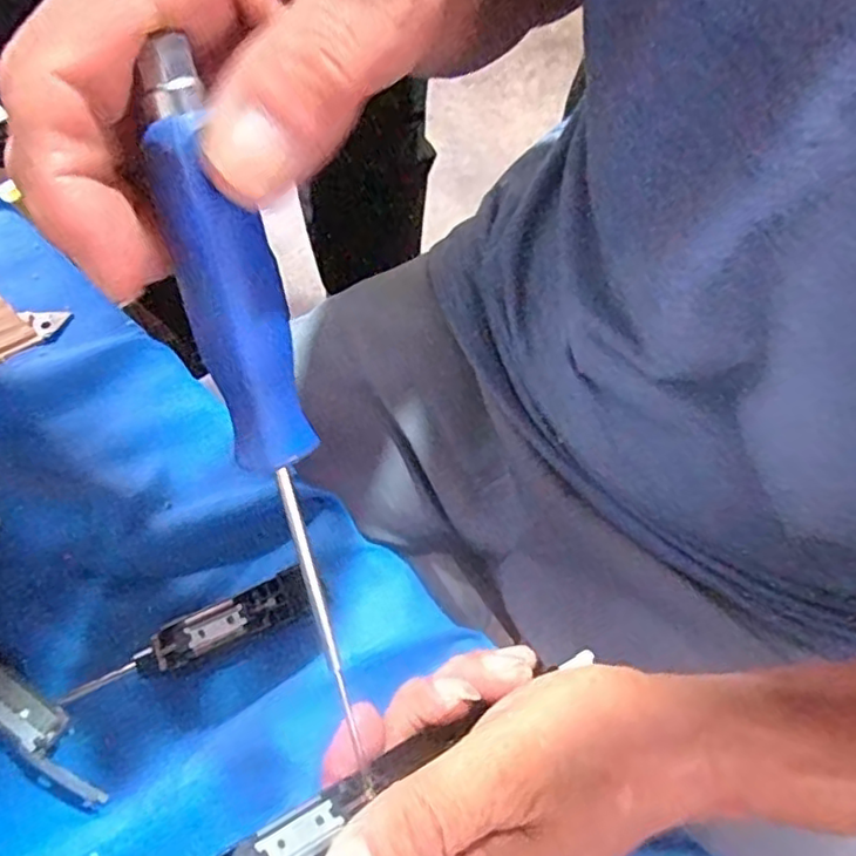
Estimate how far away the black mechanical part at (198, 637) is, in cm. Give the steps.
Edges: (59, 701), (305, 586)
Real size ≈ 10.7 cm
Apparent size = √((305 − 59)² + (701 − 586)²) = 272 px
Focal length ≈ 720 px
Distance = focal length × real size / apparent size = 720 × 10.7 / 272 = 28.3 cm
